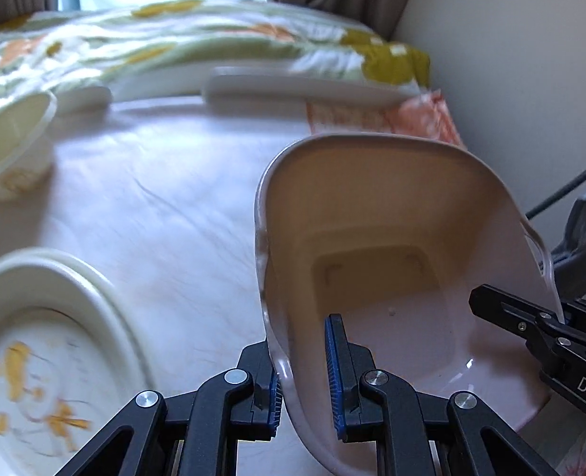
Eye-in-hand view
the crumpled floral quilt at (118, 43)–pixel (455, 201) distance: 93.2 cm.
